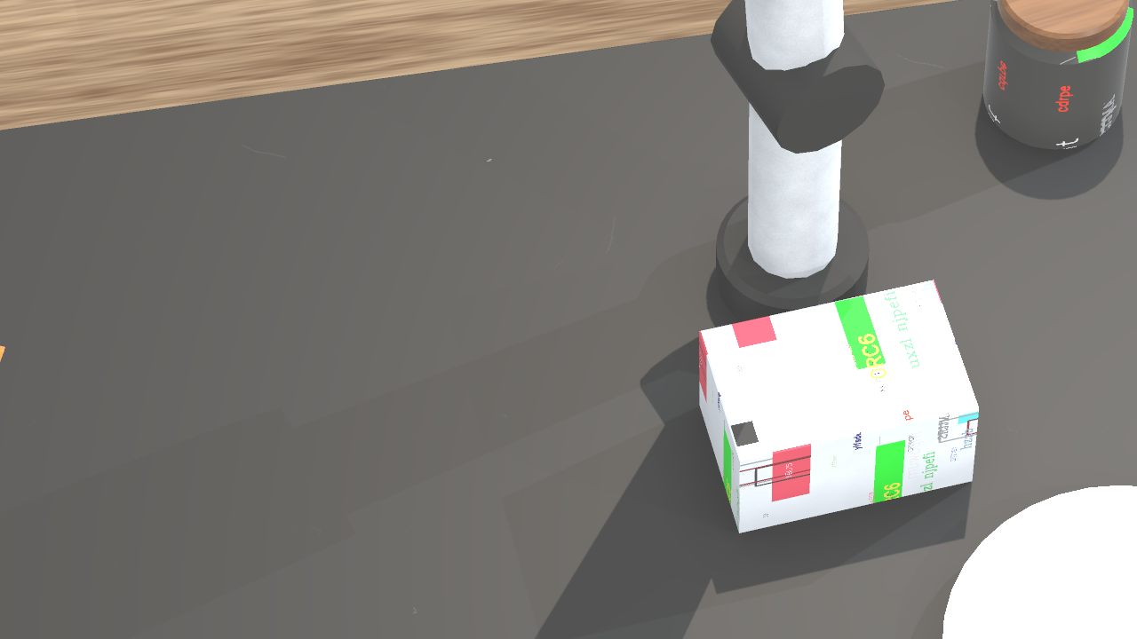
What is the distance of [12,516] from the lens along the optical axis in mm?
2202

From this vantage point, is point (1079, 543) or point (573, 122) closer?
point (1079, 543)

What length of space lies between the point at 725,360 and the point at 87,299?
1.163 feet

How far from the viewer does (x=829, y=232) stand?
2.208 m

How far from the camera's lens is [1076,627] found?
2.144m

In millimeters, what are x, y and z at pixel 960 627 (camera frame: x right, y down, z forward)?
(194, 153, 2132)

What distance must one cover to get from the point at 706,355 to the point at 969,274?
0.599 ft

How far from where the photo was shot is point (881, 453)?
2152mm

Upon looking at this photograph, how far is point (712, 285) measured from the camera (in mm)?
2269

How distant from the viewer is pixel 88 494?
2208 mm

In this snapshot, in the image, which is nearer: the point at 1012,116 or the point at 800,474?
the point at 800,474

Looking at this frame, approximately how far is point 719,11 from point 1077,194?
12.93 inches

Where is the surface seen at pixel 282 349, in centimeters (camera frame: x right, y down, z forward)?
(-15.0, 1.6, 225.4)

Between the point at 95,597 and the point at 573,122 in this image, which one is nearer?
the point at 95,597

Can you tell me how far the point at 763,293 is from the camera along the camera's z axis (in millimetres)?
2223

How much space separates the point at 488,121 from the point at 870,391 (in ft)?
1.004

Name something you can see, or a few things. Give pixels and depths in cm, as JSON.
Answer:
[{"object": "box", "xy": [837, 406], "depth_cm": 214.1}]

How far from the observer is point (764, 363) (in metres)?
2.156
